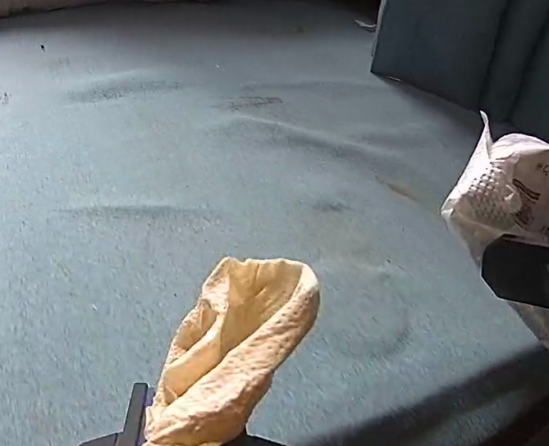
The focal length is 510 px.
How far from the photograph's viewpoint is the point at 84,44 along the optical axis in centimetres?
43.3

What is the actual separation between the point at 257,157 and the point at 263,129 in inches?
1.47

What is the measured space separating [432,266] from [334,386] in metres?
0.104

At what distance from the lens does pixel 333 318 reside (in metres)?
0.218

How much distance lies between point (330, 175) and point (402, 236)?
6.2 cm

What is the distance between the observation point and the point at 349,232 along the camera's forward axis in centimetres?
27.0

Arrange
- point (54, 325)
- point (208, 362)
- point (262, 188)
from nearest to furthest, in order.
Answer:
1. point (208, 362)
2. point (54, 325)
3. point (262, 188)

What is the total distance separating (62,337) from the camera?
0.180 metres

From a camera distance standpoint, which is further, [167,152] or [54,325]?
[167,152]

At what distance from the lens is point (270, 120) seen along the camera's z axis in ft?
1.174

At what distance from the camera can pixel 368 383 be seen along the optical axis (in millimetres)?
194

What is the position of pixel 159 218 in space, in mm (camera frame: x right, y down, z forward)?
(-57, -3, 248)

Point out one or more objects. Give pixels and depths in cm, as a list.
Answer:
- light blue fuzzy sheet [30,166]: 26.5 cm
- crumpled yellow paper towel [235,347]: 10.2 cm

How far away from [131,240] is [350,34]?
1.543ft

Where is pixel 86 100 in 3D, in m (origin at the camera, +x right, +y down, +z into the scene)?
(-0.131, -0.091, 0.340)

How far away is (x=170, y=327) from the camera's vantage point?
0.196 m

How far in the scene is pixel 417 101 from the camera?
458 mm

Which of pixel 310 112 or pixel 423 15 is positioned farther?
pixel 423 15
